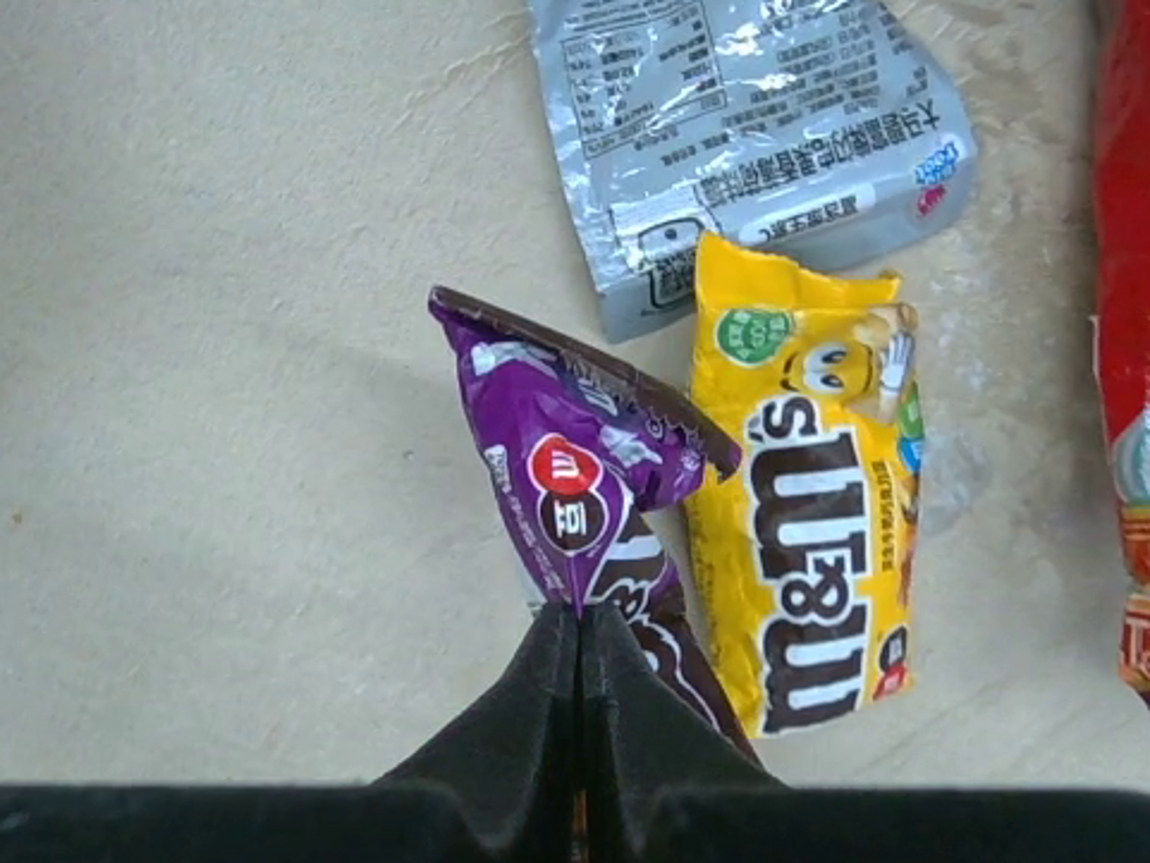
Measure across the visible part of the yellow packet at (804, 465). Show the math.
Actual size ≈ 10.4 cm
Opposite edges: (794, 727), (812, 275)
Size in the image = sqrt((812 - 794)^2 + (727 - 275)^2) = 452 px
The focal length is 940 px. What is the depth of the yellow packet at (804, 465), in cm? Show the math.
Distance = focal length * actual size / size in the image = 940 * 10.4 / 452 = 21.6 cm
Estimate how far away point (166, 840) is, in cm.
3.4
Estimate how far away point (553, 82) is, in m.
0.198
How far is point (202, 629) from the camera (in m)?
0.223
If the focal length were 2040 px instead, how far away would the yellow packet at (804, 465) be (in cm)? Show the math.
Distance = focal length * actual size / size in the image = 2040 * 10.4 / 452 = 46.9 cm
